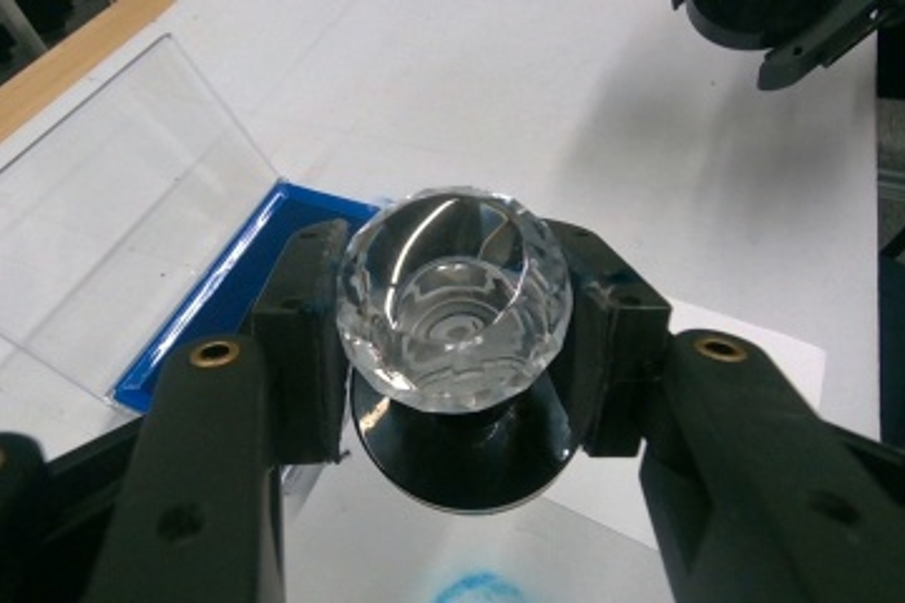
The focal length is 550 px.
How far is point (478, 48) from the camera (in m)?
0.362
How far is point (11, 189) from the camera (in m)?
0.197
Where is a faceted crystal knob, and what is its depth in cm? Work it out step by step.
Pixel: (453, 290)
Opposite edges: (338, 301), (571, 301)
Size in pixels = 571 - 338 = 233 px
True size ~ 3.9 cm
Depth = focal length * true size / size in pixels = 550 * 3.9 / 233 = 9.2 cm
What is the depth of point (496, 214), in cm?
10.0
